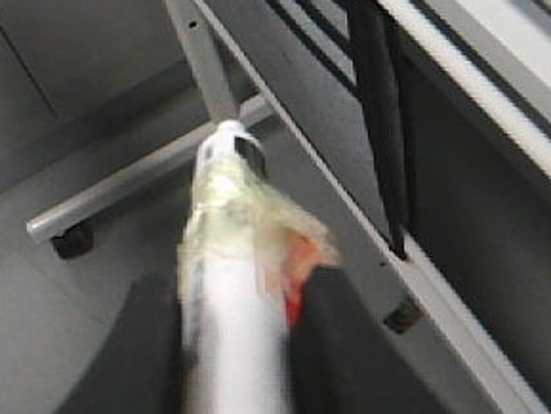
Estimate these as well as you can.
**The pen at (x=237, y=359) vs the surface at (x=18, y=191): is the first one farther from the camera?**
no

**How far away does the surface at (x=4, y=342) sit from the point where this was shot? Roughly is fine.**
Roughly 125 centimeters from the viewpoint.

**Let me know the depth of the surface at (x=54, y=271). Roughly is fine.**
Close to 129 centimeters.

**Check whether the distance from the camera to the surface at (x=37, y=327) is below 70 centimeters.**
no

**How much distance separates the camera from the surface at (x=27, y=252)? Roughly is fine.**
About 131 centimeters from the camera.

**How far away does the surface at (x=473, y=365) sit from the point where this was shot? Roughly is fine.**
Depth: 64 centimeters.

